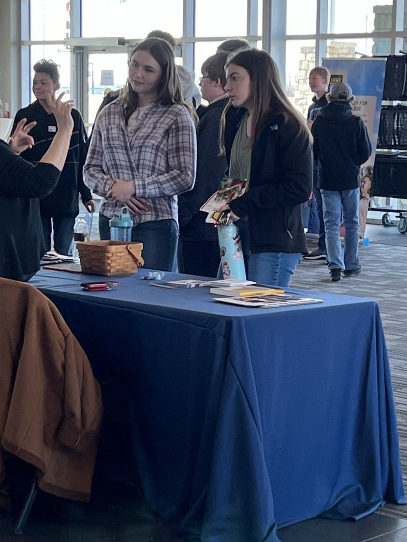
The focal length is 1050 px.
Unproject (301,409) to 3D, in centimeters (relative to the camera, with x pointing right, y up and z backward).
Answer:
(31, -43, -328)

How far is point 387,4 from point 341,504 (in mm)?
10508

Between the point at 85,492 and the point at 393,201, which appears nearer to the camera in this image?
the point at 85,492

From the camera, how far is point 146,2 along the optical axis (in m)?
15.3

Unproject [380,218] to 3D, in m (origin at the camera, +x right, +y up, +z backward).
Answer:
(2.38, 0.71, -14.03)

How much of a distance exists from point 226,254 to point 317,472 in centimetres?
112

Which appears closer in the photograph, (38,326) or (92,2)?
(38,326)

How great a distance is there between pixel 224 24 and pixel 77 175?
28.5ft

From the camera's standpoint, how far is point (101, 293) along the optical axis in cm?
355

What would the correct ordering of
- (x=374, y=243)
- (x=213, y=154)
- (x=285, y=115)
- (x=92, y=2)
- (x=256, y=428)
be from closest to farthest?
(x=256, y=428) → (x=285, y=115) → (x=213, y=154) → (x=374, y=243) → (x=92, y=2)

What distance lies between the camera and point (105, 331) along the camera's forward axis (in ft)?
11.4

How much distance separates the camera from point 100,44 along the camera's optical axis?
15834mm

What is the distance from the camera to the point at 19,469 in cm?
353

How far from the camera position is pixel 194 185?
16.1ft

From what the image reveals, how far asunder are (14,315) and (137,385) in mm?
470

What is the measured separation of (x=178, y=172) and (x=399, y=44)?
9.05 m

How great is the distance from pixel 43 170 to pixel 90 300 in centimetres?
50

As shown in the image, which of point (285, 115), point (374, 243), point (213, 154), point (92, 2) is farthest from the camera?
point (92, 2)

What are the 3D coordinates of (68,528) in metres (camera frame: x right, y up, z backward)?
(-0.42, -0.81, -3.30)

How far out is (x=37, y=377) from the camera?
3.17 metres

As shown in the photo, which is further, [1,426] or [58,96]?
[58,96]

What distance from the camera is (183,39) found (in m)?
14.8

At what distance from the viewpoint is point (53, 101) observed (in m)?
4.10
